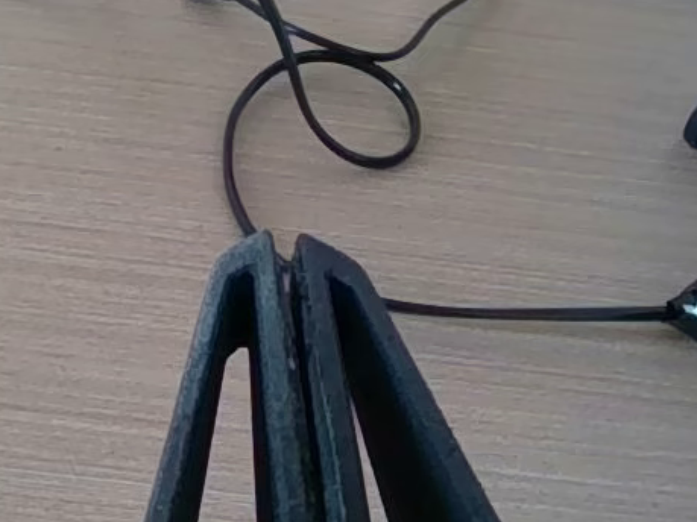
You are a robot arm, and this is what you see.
Camera distance of the spot at pixel 459,313 in cm?
Answer:
Somewhere near 32.0 cm.
Farther one, the spot at pixel 605,374 or the spot at pixel 73,381?
Answer:
It would be the spot at pixel 605,374.
Determine the distance from the spot at pixel 158,298 to the spot at pixel 555,208. Use cm.
Answer:
Best guess: 14.9 cm.
How far is the spot at pixel 234,88 from where the picture was taken in cm?
Answer:
37.2 cm from the camera.
I want to know how far the spot at pixel 158,298 is from the camera. Use cm.
Answer:
It's roughly 29.9 cm from the lens.
